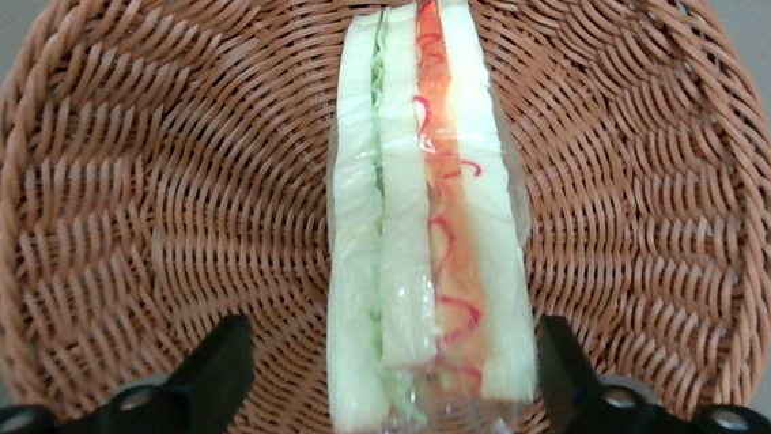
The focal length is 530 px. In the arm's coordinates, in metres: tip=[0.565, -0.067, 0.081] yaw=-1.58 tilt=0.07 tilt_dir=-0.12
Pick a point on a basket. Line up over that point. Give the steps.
Basket: pixel (654, 180)
Spot straight below the gripper: (399, 328)
Offset right in the picture ≈ 0.104 m
Offset up in the picture ≈ 0.038 m
Picture right, in the arm's axes = (cos(yaw), sin(yaw)) = (cos(-1.58), sin(-1.58)) = (-0.009, -1.000)
Picture up, in the arm's axes = (-sin(yaw), cos(yaw)) = (1.000, -0.009)
Move = offset right × picture right + offset up × picture up = 0.104 × (-0.009, -1.000) + 0.038 × (1.000, -0.009) = (0.037, -0.104) m
New position = tip + move = (0.565, -0.067) + (0.037, -0.104) = (0.602, -0.171) m
Distance to move = √(0.037² + (-0.104)²) = 0.110 m
Lined up before moving (within 0.02 m)? 0.110 ≥ 0.02, so no
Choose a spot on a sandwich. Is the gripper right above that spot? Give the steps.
Sandwich: pixel (424, 234)
Spot straight below the gripper: (399, 328)
Offset right in the picture ≈ 0.009 m
Offset up in the picture ≈ 0.036 m
Picture right, in the arm's axes = (cos(yaw), sin(yaw)) = (cos(-1.58), sin(-1.58)) = (-0.009, -1.000)
Picture up, in the arm's axes = (-sin(yaw), cos(yaw)) = (1.000, -0.009)
Move = offset right × picture right + offset up × picture up = 0.009 × (-0.009, -1.000) + 0.036 × (1.000, -0.009) = (0.036, -0.009) m
New position = tip + move = (0.565, -0.067) + (0.036, -0.009) = (0.601, -0.076) m
Distance to move = √(0.036² + (-0.009)²) = 0.037 m
Lined up (within 0.02 m)? 0.037 ≥ 0.02, so no
